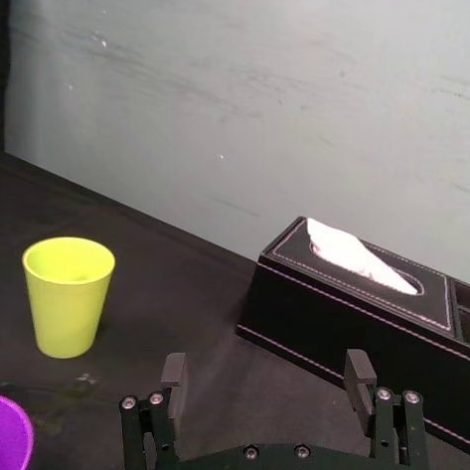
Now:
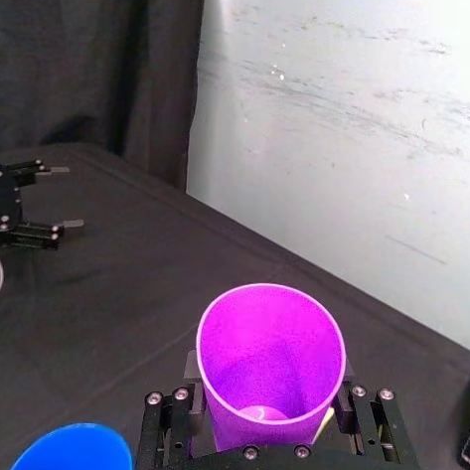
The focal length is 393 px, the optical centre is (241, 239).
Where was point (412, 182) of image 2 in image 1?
[225, 143]
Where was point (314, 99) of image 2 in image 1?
[136, 66]
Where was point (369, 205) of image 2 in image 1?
[191, 167]
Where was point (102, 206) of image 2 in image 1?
out of view
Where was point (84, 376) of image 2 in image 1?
out of view
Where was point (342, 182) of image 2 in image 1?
[166, 146]
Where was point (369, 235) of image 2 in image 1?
[193, 196]
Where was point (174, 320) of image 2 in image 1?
out of view
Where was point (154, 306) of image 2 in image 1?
out of view
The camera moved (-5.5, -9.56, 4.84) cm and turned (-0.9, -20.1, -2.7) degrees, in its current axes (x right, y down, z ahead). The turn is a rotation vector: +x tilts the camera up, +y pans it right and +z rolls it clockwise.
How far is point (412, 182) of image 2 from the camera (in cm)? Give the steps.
Same point in image 1: (225, 143)
Lens distortion: small
With the camera's turn undone = (225, 143) rotated by (0.9, 20.1, 2.7) degrees = (372, 134)
Disparity in y = 134 - 182 = -48 px
Pixels from centre = 134 - 239 = -105 px
Depth = (focal length * move down - pixels from centre * move ahead) / disparity = (393 * (-9.56) - (-105) * 4.84) / (-48) = (-3757.08 - (-508.2)) / (-48) = -3248.88 / (-48) = 67.7 cm
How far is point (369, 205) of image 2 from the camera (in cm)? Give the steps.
Same point in image 1: (191, 167)
Lens distortion: small
With the camera's turn undone = (191, 167) rotated by (0.9, 20.1, 2.7) degrees = (334, 160)
Disparity in y = 160 - 205 = -45 px
Pixels from centre = 160 - 239 = -79 px
Depth = (focal length * move down - pixels from centre * move ahead) / disparity = (393 * (-9.56) - (-79) * 4.84) / (-45) = (-3757.08 - (-382.36)) / (-45) = -3374.72 / (-45) = 75.0 cm
